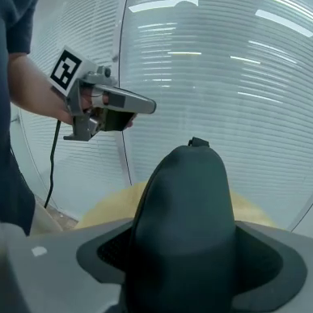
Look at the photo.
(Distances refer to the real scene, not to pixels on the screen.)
The vector from point x=111, y=231 to point x=106, y=105 has a length of 20.4 cm.
Seen from the camera, point x=111, y=231 lies at a depth of 8.0 cm.
The distance between the lens and point x=274, y=103 is 28.6 cm.
The distance from the camera to point x=211, y=137 exceeds that to point x=106, y=105 by 20.9 cm.
Point x=103, y=115 appears at a camera distance of 25.5 cm.
Point x=156, y=258 and point x=270, y=99 differ in depth, and the closer of them is point x=156, y=258.
The 3D distance between point x=156, y=258 and point x=103, y=115 comes to 26.6 cm.
The real-world distance between point x=274, y=103 and point x=270, y=99 is approximately 2.4 cm.
